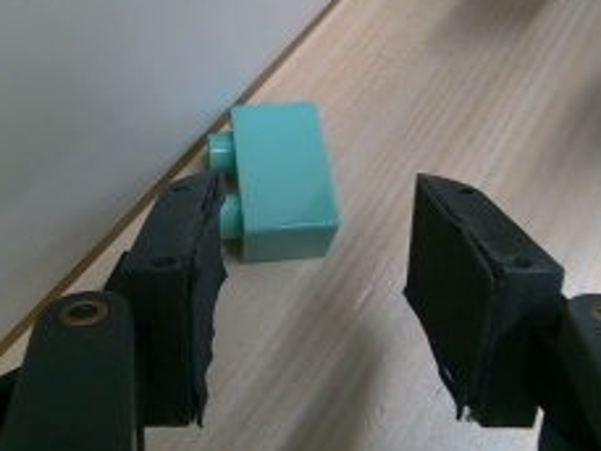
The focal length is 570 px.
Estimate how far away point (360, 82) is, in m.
0.152
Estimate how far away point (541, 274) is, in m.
0.065
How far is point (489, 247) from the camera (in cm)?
7.1
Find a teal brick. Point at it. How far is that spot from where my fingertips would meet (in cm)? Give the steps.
Where the fingertips would meet: at (318, 232), depth ≈ 11.4 cm
Teal brick: at (279, 182), depth ≈ 11.6 cm
Forward = object depth - fingertip depth = 11.6 - 11.4 = 0.2 cm
Right of the fingertips ≈ -0.8 cm
Down from the fingertips ≈ -1.0 cm
Straight-line distance = √(forward² + right² + down²) = √(0.2² + (-0.8)² + (-1.0)²) = 1.3 cm
